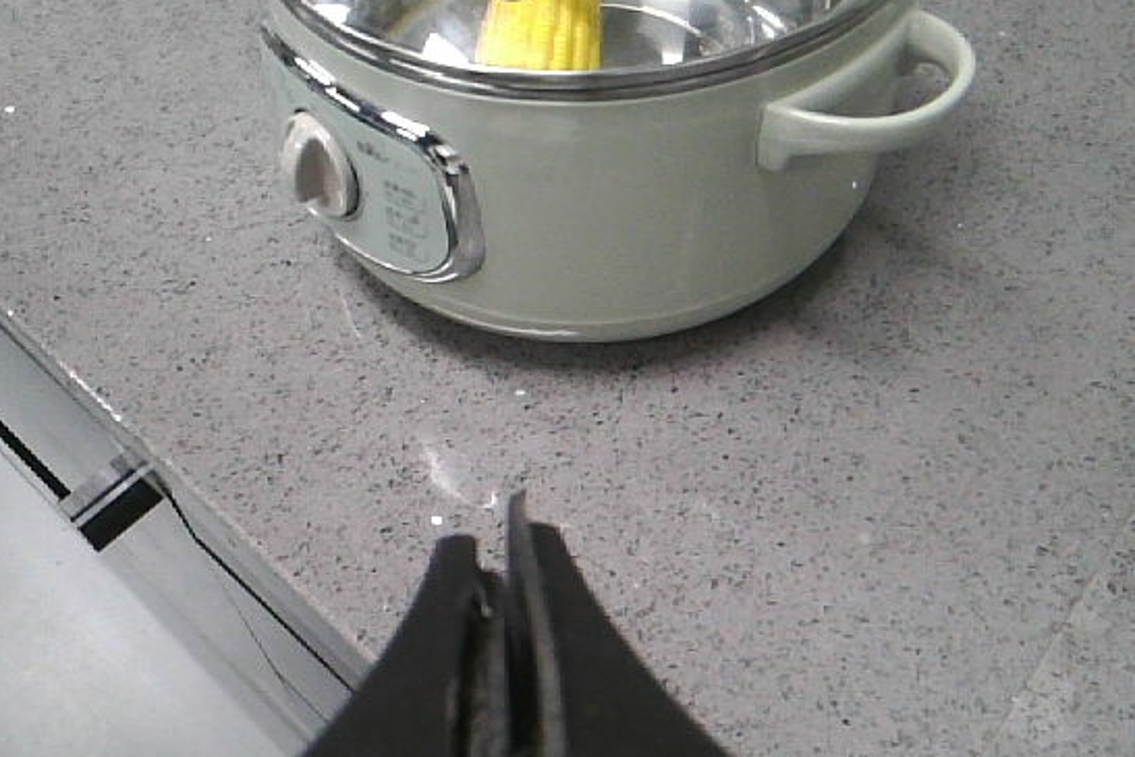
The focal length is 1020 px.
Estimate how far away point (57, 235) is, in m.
0.478
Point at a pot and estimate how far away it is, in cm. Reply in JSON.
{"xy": [586, 92], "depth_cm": 30.0}
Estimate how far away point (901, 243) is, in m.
0.437
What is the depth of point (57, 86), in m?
0.554
